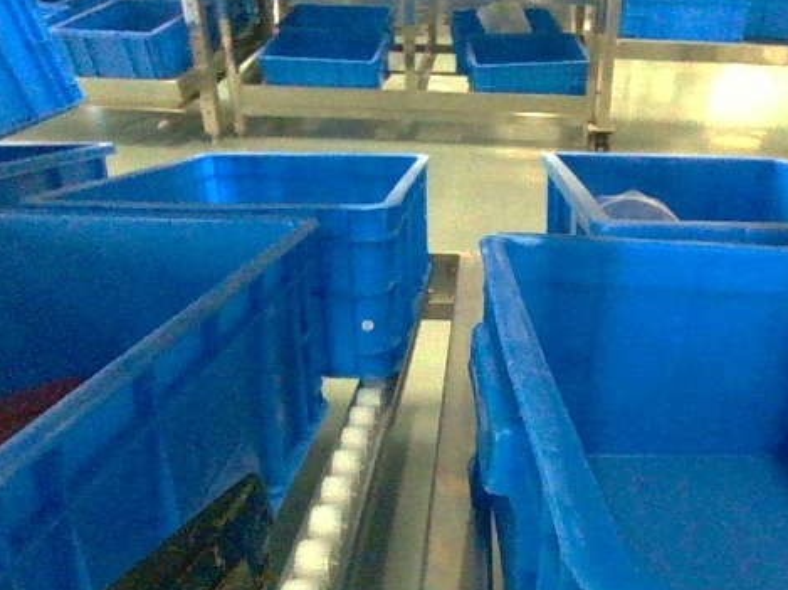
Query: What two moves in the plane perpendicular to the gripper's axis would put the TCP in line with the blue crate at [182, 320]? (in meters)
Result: Left 0.156 meters / down 0.080 meters
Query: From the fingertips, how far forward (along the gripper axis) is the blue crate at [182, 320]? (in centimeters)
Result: 20.7 centimeters
